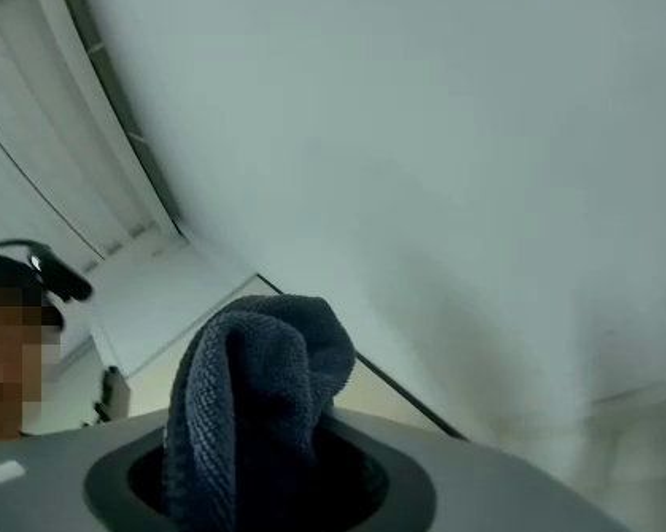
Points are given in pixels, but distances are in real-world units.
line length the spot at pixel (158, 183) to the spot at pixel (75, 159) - 2.2 ft.
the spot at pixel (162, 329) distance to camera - 4.1 ft.
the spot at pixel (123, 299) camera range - 4.4 ft.
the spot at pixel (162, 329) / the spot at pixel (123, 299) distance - 1.7 ft.
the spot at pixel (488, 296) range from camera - 1.2 ft.
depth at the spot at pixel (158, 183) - 5.0 ft.
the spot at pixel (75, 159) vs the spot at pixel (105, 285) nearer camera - The spot at pixel (75, 159).
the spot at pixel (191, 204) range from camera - 4.2 ft.
